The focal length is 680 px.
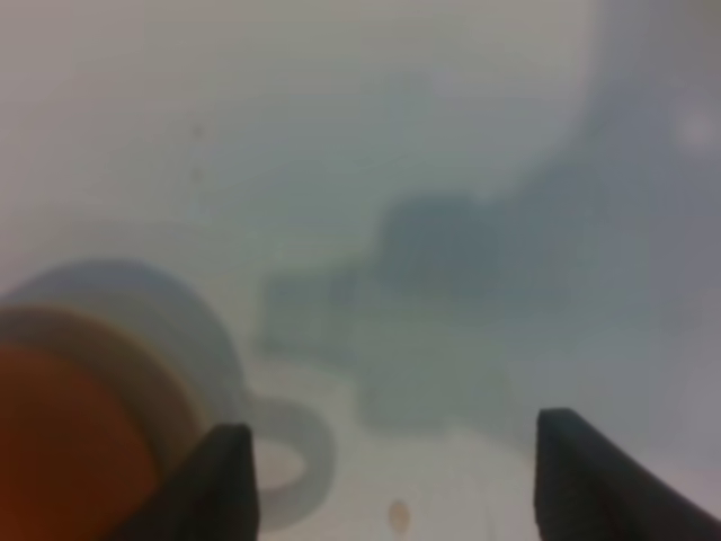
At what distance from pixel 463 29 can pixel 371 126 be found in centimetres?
3.8

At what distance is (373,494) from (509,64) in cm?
12.2

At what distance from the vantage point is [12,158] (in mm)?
199

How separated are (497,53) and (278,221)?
7.7 centimetres

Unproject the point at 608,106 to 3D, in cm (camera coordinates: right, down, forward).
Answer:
(6.7, -4.5, 18.8)

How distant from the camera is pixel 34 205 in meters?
0.20

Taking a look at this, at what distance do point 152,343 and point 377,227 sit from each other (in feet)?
0.23

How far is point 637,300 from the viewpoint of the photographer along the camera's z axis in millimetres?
181

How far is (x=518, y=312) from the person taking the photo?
0.18 meters

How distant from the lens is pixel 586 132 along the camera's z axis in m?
0.19

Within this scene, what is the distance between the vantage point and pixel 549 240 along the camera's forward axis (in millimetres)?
185

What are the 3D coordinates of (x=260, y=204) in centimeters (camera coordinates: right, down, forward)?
(-2.9, -1.9, 19.2)

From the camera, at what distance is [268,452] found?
0.18 m

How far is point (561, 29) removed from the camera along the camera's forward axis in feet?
0.63

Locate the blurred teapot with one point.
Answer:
(62,452)
